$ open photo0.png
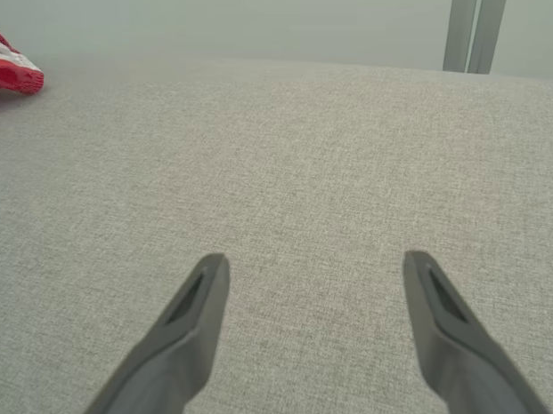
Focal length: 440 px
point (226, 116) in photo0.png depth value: 15.0 in.
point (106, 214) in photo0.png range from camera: 11.7 in.
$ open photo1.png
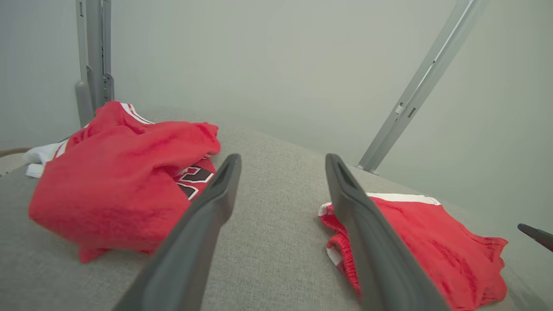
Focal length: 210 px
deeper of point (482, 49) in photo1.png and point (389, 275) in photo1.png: Point (482, 49) in photo1.png.
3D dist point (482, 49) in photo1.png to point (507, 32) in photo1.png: 2.9 in.
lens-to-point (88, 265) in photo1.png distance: 6.5 in.
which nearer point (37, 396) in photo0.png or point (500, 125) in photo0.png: Point (37, 396) in photo0.png.
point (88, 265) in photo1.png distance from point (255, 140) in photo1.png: 11.9 in.
